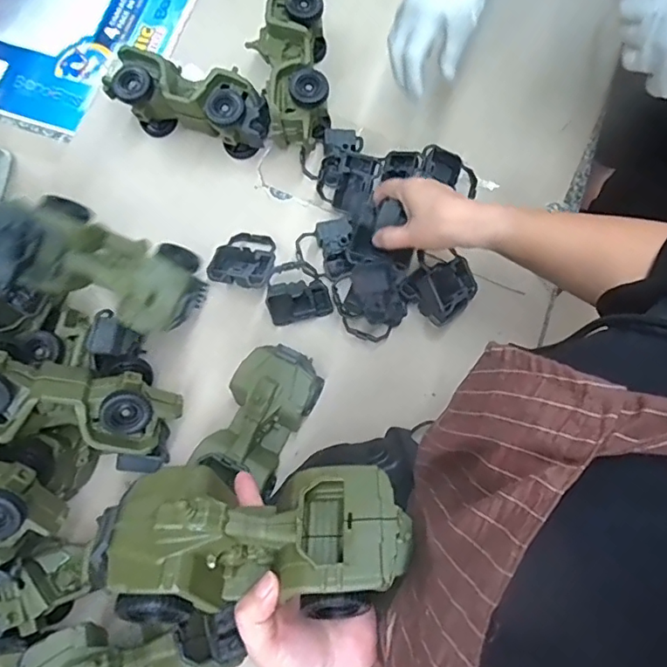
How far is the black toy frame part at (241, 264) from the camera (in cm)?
61.1
